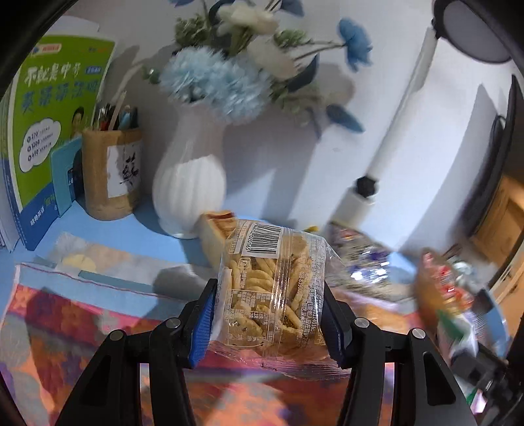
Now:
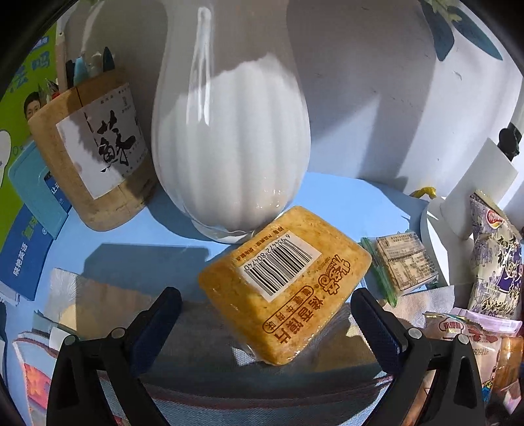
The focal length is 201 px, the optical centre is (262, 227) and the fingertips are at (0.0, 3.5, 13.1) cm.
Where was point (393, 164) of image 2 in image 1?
[285, 210]
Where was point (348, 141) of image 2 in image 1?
[254, 195]
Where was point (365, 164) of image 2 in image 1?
[265, 210]
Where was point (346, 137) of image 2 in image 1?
[253, 192]
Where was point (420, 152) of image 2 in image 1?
[306, 202]
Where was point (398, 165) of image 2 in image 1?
[288, 211]
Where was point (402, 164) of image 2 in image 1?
[292, 210]
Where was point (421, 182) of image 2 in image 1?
[308, 223]
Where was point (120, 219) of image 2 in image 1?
[117, 215]
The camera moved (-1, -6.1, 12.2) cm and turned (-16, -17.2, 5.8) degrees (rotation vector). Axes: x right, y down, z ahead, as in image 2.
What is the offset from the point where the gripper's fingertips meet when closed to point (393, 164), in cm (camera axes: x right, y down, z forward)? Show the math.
In image 1: (285, 210)
Lens distortion: too large to triangulate
Depth by eye ~ 17.2 cm
Right of the camera ~ 13.8 cm
Down from the camera ~ -6.7 cm
From the fingertips = (right, down, depth) - fingertips = (13.8, -6.7, 17.2) - (0.0, 3.5, 13.1) = (13.8, -10.2, 4.1) cm
Between the fingers? no
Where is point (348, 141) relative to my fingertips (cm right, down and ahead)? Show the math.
In image 1: (254, 195)
Lens distortion: too large to triangulate
Depth by eye ~ 16.2 cm
Right of the camera ~ 8.0 cm
Down from the camera ~ -8.0 cm
From the fingertips = (right, down, depth) - fingertips = (8.0, -8.0, 16.2) - (0.0, 3.5, 13.1) = (8.0, -11.5, 3.1) cm
Between the fingers? no
